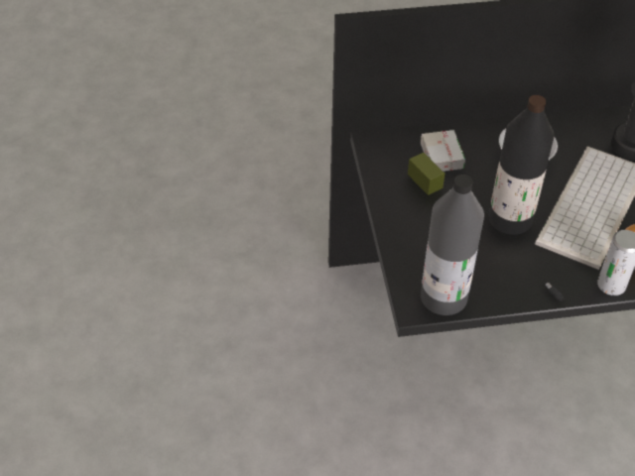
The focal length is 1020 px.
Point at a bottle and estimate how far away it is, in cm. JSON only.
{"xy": [521, 169], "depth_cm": 187.7}
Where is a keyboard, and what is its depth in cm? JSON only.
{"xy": [590, 208], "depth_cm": 204.2}
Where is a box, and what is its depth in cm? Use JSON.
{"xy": [426, 174], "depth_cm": 205.7}
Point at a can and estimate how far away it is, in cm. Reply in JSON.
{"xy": [618, 264], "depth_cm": 184.7}
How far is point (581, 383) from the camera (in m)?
2.573
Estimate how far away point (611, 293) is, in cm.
190.8
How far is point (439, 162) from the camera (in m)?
2.103
